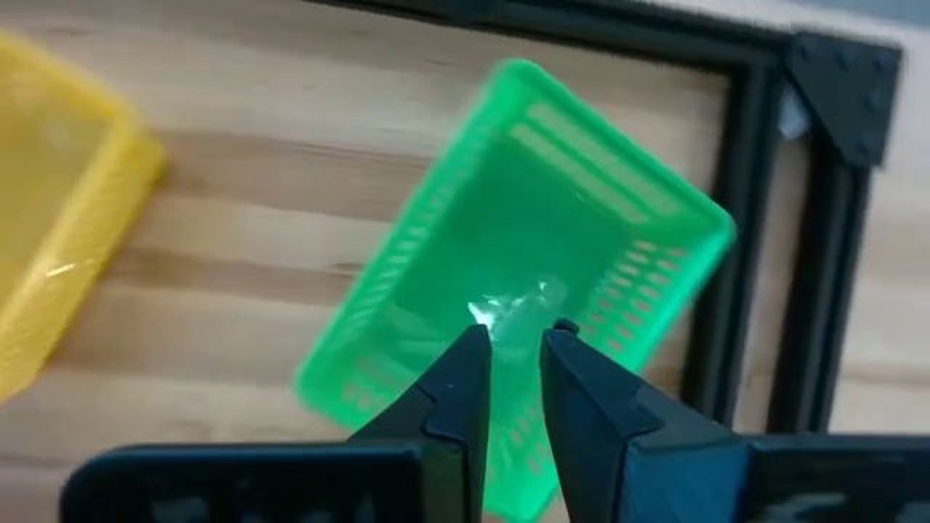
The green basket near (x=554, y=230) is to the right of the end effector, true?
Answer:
yes
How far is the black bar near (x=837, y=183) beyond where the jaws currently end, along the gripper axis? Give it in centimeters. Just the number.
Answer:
13.6
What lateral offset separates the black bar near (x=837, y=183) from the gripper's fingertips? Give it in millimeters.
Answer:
170 right
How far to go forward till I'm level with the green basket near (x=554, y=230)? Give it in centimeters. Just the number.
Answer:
12.6
